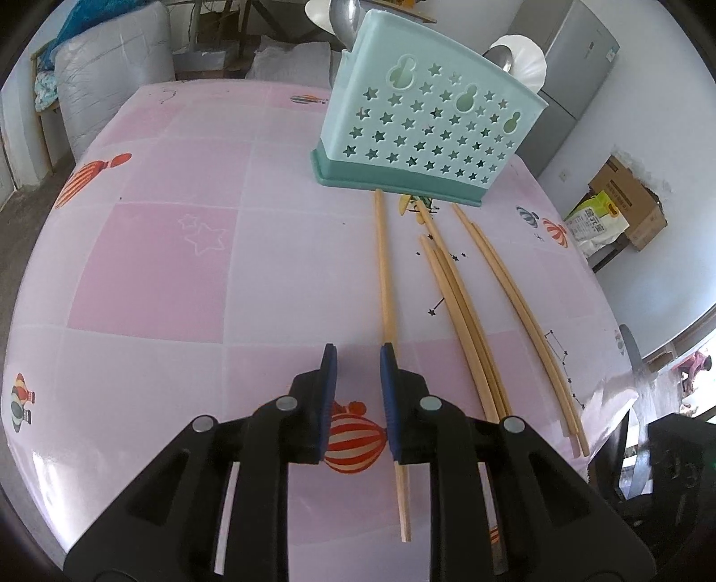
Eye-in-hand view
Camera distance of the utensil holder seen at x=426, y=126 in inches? 7.3 inches
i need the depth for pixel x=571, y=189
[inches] 61.9 inches
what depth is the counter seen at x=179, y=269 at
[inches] 5.1 inches
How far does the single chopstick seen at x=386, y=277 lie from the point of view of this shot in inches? 6.7 inches
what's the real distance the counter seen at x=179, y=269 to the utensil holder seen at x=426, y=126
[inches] 7.8 inches
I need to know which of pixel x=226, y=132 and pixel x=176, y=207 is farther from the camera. Pixel x=226, y=132
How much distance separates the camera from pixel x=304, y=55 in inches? 40.2 inches
